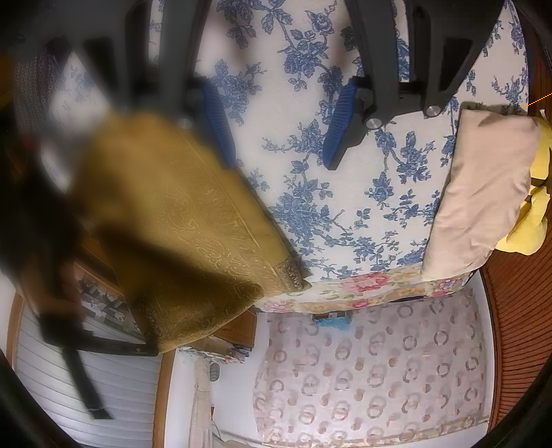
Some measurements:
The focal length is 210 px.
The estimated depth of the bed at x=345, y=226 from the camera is 25.1 cm.
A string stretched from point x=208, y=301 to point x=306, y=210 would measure 20.3 cm.
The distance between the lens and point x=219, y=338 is 160.5 cm.
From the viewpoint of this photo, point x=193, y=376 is 155.6 cm away.
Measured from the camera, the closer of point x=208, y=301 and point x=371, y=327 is point x=208, y=301.
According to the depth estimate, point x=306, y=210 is 23.6 cm from the camera.
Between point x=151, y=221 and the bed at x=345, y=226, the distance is 24.0 cm.
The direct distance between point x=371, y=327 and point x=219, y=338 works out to 138.0 cm.
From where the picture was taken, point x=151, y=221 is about 23.0 cm away.
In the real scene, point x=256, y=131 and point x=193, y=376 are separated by 231.4 cm, point to point.
